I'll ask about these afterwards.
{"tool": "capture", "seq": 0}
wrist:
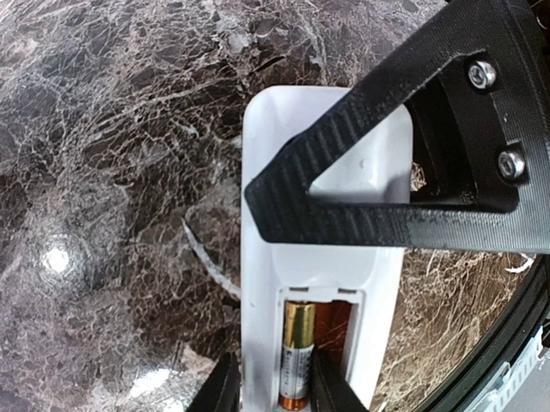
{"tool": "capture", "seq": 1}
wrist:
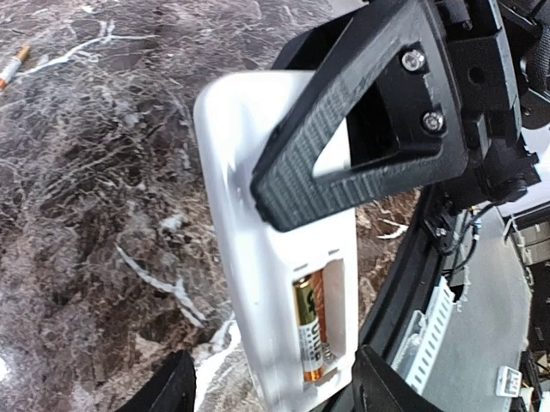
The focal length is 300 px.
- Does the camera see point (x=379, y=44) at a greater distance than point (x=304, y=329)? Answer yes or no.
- No.
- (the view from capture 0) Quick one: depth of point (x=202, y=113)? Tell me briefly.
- Its depth is about 122 mm.
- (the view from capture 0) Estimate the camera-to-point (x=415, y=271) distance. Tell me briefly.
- Maybe 148 mm.
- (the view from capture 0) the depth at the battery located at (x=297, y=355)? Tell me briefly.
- I'd estimate 81 mm.
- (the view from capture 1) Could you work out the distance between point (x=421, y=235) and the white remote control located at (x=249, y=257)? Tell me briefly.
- It comes to 305 mm.
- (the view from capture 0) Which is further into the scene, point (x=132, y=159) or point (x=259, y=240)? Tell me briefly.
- Point (x=132, y=159).
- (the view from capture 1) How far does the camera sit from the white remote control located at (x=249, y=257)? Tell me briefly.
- Roughly 78 mm from the viewpoint.
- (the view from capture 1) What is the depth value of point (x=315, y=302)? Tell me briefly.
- It's 95 mm away.
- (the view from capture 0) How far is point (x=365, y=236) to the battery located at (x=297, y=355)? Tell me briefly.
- I get 44 mm.
